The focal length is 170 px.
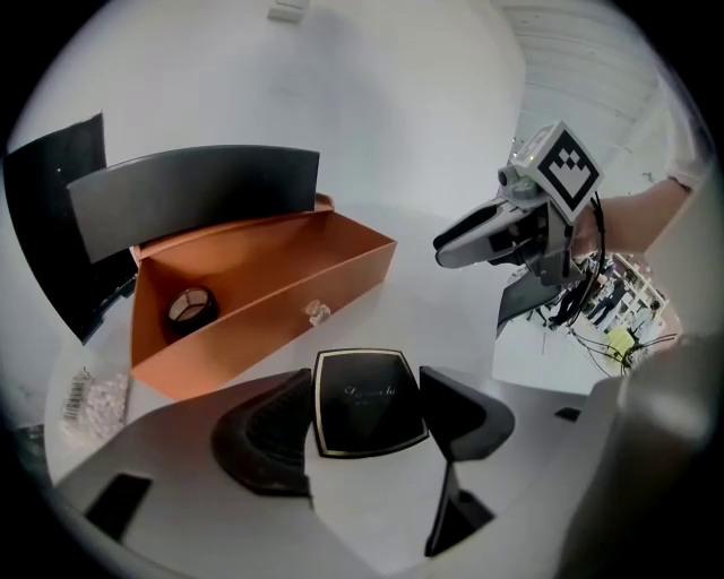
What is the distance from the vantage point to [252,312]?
0.288ft

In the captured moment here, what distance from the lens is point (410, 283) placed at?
0.762ft

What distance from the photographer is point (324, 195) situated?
9.05 inches

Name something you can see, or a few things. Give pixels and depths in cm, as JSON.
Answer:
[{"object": "black compact", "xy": [360, 402], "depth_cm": 9.5}]

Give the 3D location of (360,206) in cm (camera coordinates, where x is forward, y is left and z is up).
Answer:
(55.2, 1.4, 27.7)

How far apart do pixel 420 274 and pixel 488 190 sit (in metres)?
1.512

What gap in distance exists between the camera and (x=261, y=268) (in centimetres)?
19.2

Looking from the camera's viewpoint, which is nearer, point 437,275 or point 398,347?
point 398,347

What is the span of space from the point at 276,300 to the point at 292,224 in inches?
6.11

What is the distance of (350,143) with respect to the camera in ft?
1.414

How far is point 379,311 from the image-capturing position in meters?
0.179

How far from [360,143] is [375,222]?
0.290 metres

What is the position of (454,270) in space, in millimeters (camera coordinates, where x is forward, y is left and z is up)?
(287, -162, 29)

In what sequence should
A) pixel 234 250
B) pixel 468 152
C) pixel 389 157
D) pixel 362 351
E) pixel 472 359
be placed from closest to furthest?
pixel 362 351
pixel 472 359
pixel 234 250
pixel 389 157
pixel 468 152

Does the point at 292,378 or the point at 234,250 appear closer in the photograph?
the point at 292,378

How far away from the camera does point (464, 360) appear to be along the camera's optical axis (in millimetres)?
145

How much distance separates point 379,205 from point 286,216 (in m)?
0.513

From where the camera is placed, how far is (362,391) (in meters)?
0.099
